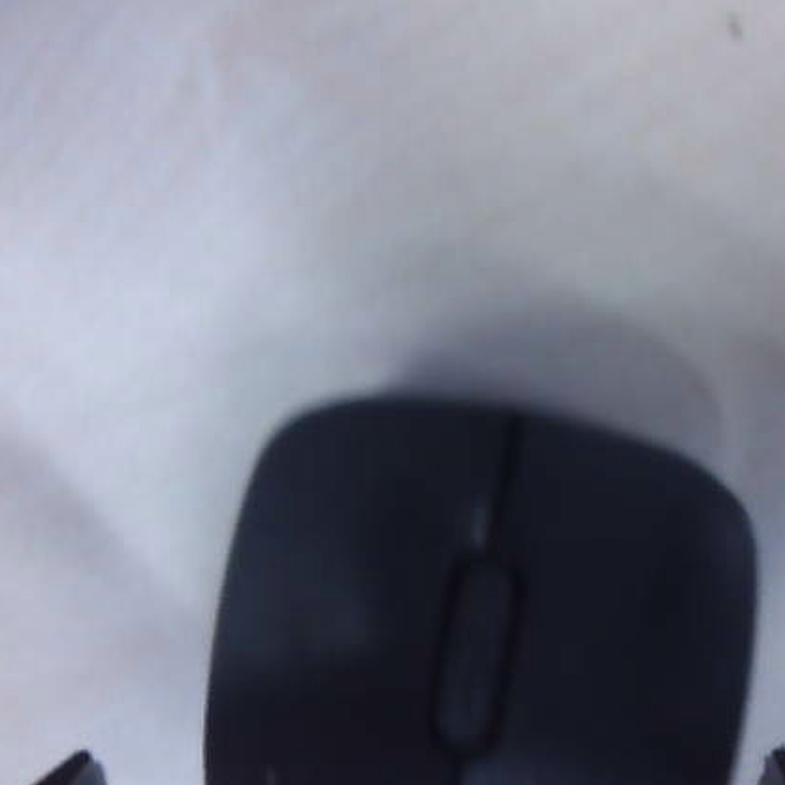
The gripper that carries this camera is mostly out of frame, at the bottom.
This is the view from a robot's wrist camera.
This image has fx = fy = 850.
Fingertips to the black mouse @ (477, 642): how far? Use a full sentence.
Right now, the black mouse @ (477, 642) is 1.6 centimetres from the gripper tips.

